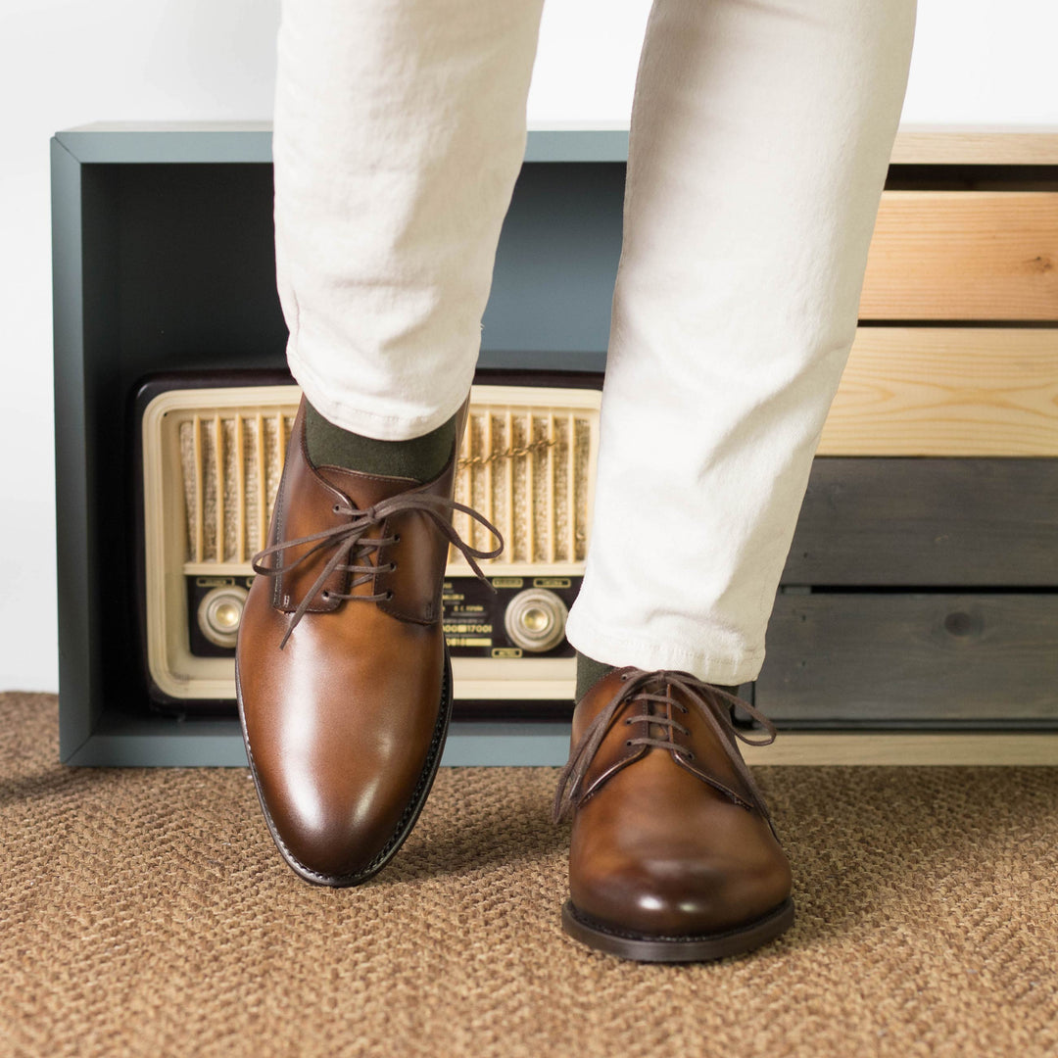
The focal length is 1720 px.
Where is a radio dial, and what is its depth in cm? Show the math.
Pixel: (536, 620)
Opposite edges: (534, 652), (538, 589)
Apparent size = √((538 − 534)² + (652 − 589)²) = 63 px
True size ≈ 4.2 cm
Distance from the camera = focal length × true size ÷ apparent size = 1720 × 4.2 ÷ 63 = 114.7 cm
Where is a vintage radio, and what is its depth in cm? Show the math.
Pixel: (236, 499)
Opposite edges: (137, 527), (585, 530)
Apparent size = √((585 − 137)² + (530 − 527)²) = 448 px
True size ≈ 28.4 cm
Distance from the camera = focal length × true size ÷ apparent size = 1720 × 28.4 ÷ 448 = 109.0 cm
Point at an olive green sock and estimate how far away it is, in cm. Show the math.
Pixel: (377, 451)
Opposite edges: (305, 441), (450, 457)
Apparent size = √((450 − 305)² + (457 − 441)²) = 146 px
True size ≈ 7.2 cm
Distance from the camera = focal length × true size ÷ apparent size = 1720 × 7.2 ÷ 146 = 84.8 cm
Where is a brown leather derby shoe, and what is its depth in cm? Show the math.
Pixel: (346, 662)
Opposite edges: (304, 405), (329, 883)
Apparent size = √((329 − 304)² + (883 − 405)²) = 479 px
True size ≈ 23.9 cm
Distance from the camera = focal length × true size ÷ apparent size = 1720 × 23.9 ÷ 479 = 85.8 cm
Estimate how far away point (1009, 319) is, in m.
1.034
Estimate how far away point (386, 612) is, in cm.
86.3
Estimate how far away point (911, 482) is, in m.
1.045
